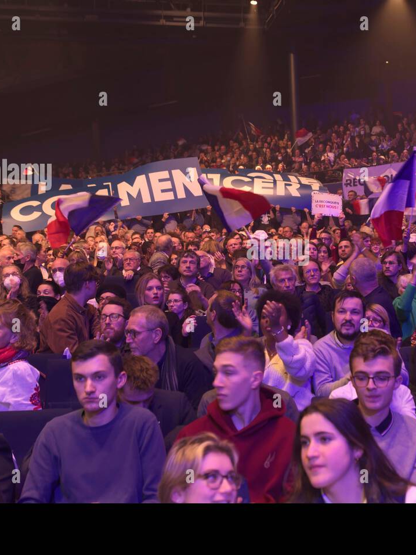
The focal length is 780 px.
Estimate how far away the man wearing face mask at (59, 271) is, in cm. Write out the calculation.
Endpoints: (64, 257), (58, 285)
Physical size ≈ 28.7 cm
Apparent size = √((64 - 58)² + (285 - 257)²) = 29 px
Depth = focal length × physical size / apparent size = 780 × 28.7 / 29 = 771.9 cm
